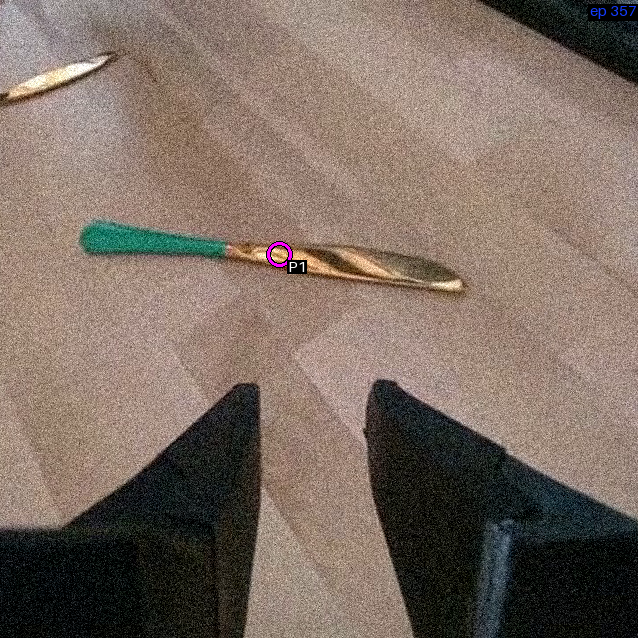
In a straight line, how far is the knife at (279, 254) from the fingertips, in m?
0.215 meters
